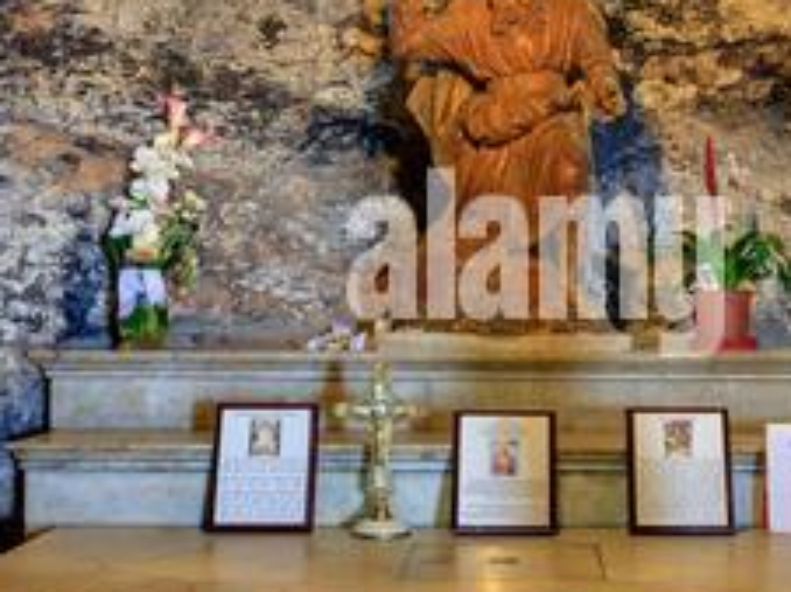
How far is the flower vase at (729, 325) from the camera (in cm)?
336.3
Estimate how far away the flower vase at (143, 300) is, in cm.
344.1
